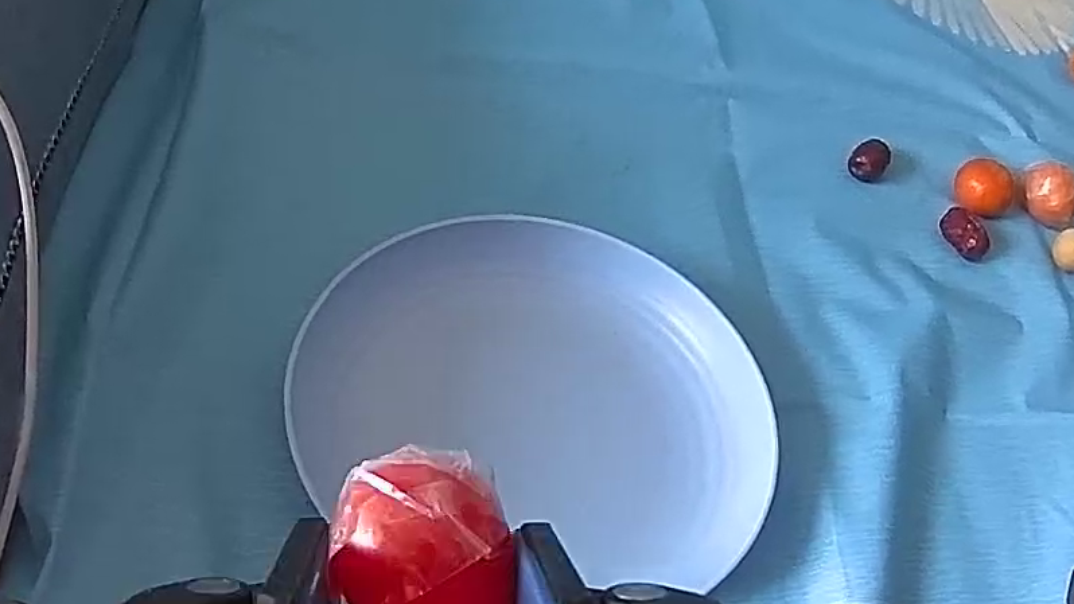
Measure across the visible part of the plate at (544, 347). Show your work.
True span: about 20.1 cm
Edge pixels: (299, 331), (777, 455)
Span in the image = sqrt((777 - 299)^2 + (455 - 331)^2) = 494 px
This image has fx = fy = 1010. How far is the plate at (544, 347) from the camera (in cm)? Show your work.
Distance = focal length * true span / span in the image = 1010 * 20.1 / 494 = 41.1 cm
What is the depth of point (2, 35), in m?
0.38
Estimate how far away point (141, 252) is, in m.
0.43
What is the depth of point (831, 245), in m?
0.50
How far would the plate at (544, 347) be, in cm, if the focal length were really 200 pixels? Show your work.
Distance = focal length * true span / span in the image = 200 * 20.1 / 494 = 8.1 cm
